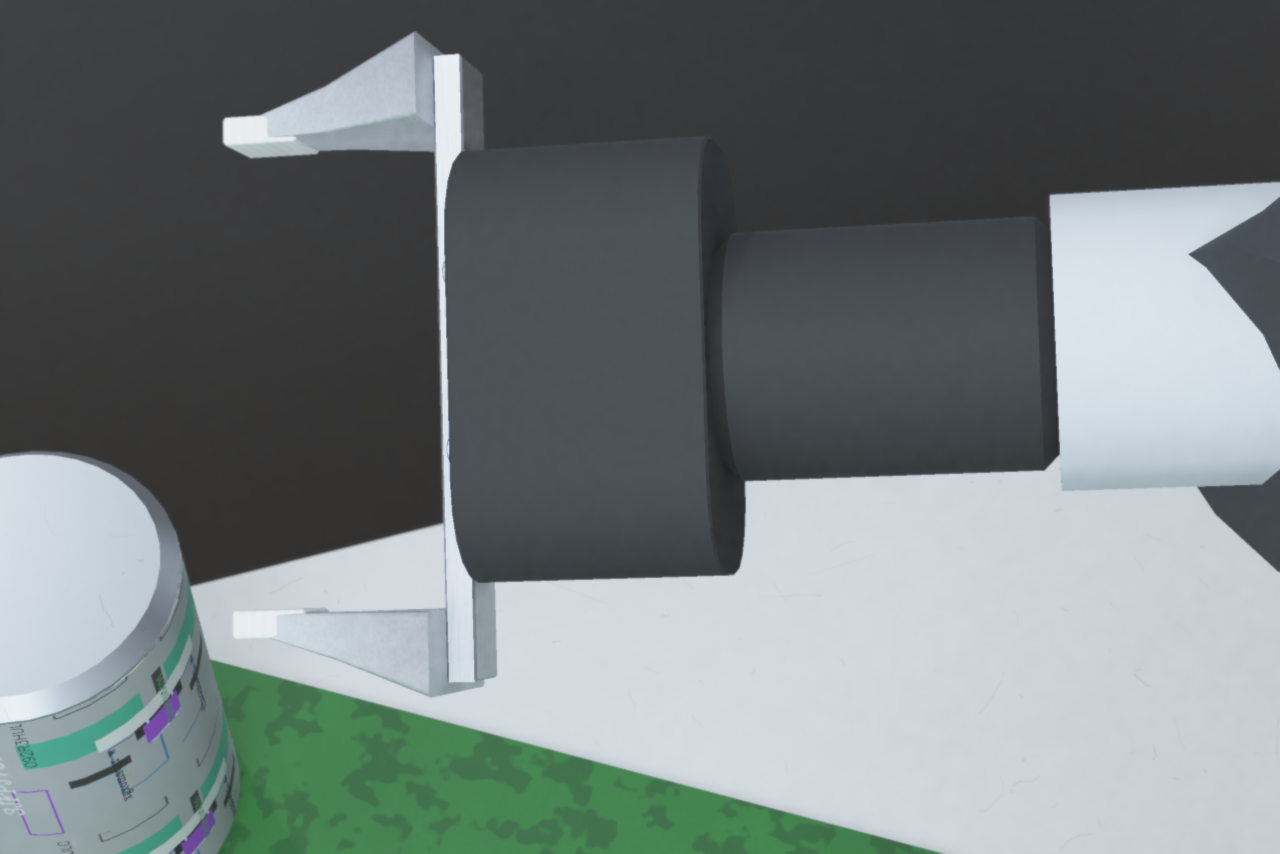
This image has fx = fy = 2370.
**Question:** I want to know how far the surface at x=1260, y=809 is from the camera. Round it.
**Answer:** Around 63 centimetres.

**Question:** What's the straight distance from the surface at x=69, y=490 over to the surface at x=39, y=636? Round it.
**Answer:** Around 4 centimetres.

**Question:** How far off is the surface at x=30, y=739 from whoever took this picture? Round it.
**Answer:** Around 52 centimetres.

